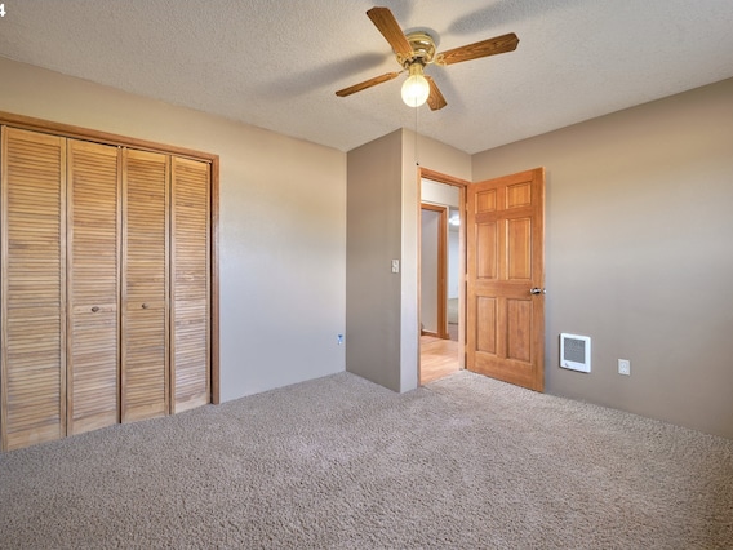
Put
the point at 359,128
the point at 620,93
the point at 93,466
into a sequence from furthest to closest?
the point at 359,128
the point at 620,93
the point at 93,466

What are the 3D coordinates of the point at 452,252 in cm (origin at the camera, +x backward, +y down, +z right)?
(-1060, -72, 271)

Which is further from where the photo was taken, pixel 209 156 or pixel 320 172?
pixel 320 172

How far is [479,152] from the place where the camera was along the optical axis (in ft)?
12.4

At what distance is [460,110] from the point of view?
9.09ft

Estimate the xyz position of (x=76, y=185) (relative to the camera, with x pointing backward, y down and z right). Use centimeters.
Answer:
(-228, -63, -203)

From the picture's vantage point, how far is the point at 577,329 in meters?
3.07

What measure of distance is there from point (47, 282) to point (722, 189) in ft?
15.3

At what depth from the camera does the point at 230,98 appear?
2576 mm

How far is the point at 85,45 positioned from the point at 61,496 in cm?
252

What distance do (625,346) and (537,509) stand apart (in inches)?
71.4

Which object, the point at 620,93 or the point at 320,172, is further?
the point at 320,172

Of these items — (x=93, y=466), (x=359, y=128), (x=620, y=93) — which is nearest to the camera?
(x=93, y=466)

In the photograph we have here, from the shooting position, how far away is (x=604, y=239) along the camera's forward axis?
2908 millimetres

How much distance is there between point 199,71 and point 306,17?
94 cm

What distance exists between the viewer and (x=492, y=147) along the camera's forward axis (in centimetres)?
365

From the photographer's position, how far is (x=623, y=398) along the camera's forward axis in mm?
2789

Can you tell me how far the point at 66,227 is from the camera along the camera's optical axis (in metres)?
2.25

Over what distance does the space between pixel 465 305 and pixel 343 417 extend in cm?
198

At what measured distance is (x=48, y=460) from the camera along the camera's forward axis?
199 cm

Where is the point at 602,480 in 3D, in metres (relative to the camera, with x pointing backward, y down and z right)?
(-1.88, 1.15, 1.31)

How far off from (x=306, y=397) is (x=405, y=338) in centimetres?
107
